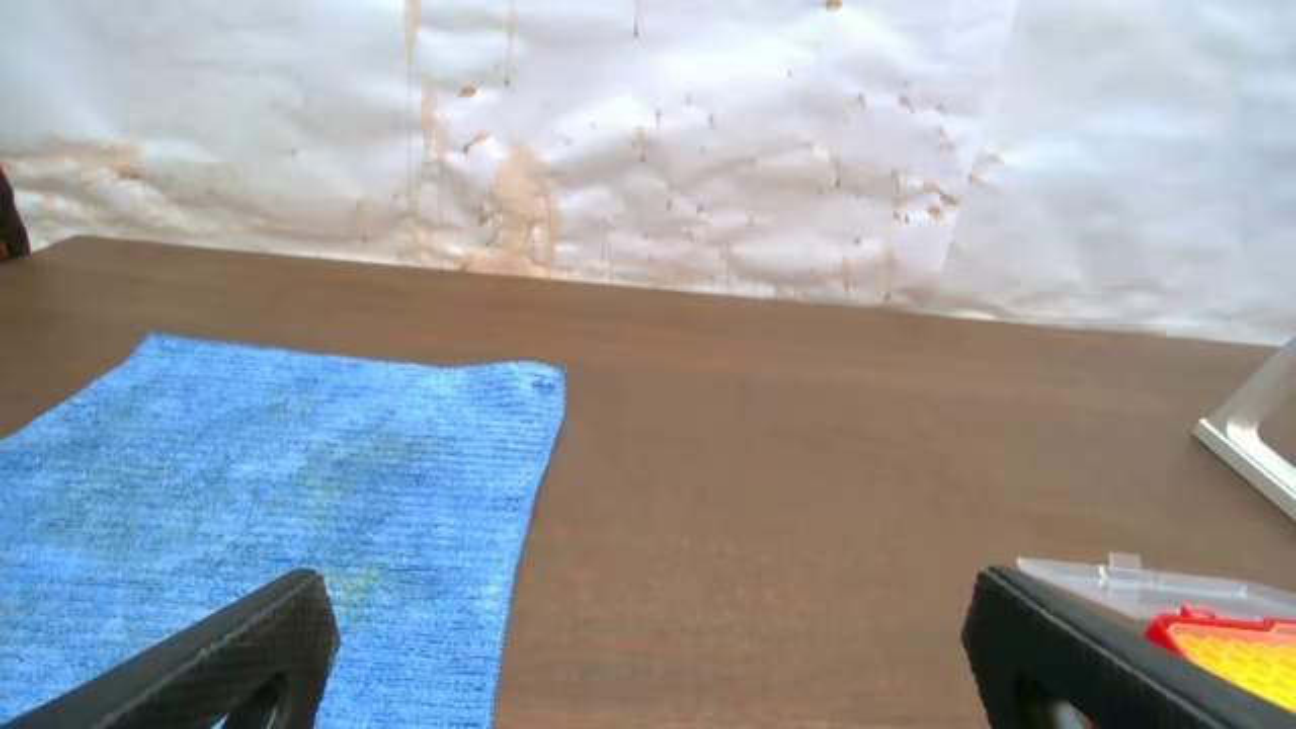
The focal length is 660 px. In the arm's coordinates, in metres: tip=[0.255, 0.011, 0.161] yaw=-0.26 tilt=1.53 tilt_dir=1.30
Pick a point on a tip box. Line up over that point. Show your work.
Tip box: at (1173, 620)
Going straight down, the gripper lands: below the picture
Offset right in the picture ≈ 0.202 m
Offset up in the picture ≈ 0.108 m
Picture right, in the arm's axes = (cos(yaw), sin(yaw)) = (cos(-0.26), sin(-0.26)) = (0.966, -0.257)
Picture up, in the arm's axes = (-sin(yaw), cos(yaw)) = (0.257, 0.966)
Move = offset right × picture right + offset up × picture up = 0.202 × (0.966, -0.257) + 0.108 × (0.257, 0.966) = (0.223, 0.052) m
Goal = tip + move = (0.255, 0.011) + (0.223, 0.052) = (0.478, 0.063) m
Distance to move = √(0.223² + 0.052²) = 0.229 m
Lined up before moving (within 0.02 m)? 0.229 ≥ 0.02, so no
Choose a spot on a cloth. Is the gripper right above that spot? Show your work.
Cloth: at (266, 505)
Going straight down, the gripper lands: below the picture
Offset right in the picture ≈ -0.184 m
Offset up in the picture ≈ 0.179 m
Picture right, in the arm's axes = (cos(yaw), sin(yaw)) = (cos(-0.26), sin(-0.26)) = (0.966, -0.257)
Picture up, in the arm's axes = (-sin(yaw), cos(yaw)) = (0.257, 0.966)
Move = offset right × picture right + offset up × picture up = -0.184 × (0.966, -0.257) + 0.179 × (0.257, 0.966) = (-0.132, 0.220) m
Goal = tip + move = (0.255, 0.011) + (-0.132, 0.220) = (0.123, 0.231) m
Distance to move = √((-0.132)² + 0.220²) = 0.257 m
Lined up (within 0.02 m)? 0.257 ≥ 0.02, so no
